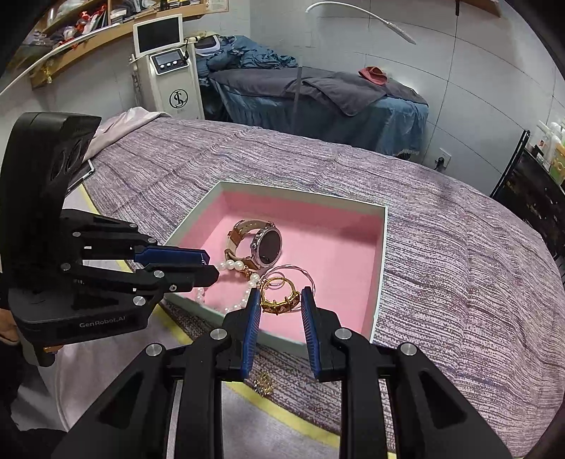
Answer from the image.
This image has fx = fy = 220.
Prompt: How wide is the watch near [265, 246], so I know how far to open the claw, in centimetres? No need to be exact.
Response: Just about 6 cm.

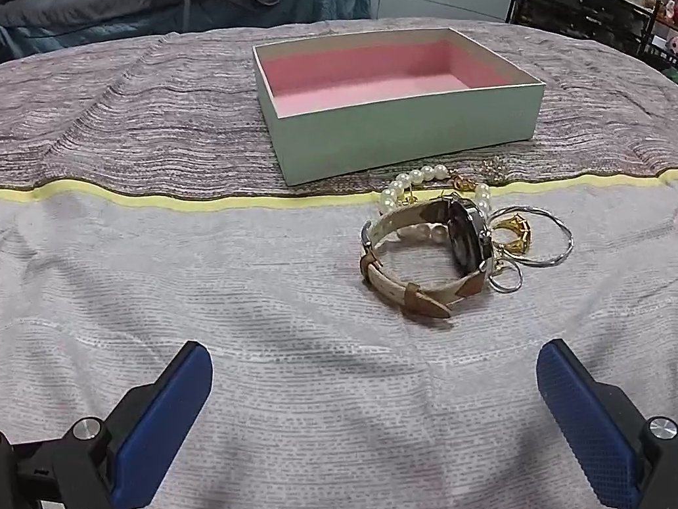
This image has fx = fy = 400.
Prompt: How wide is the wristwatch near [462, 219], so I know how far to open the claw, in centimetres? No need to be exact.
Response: Just about 6 cm.

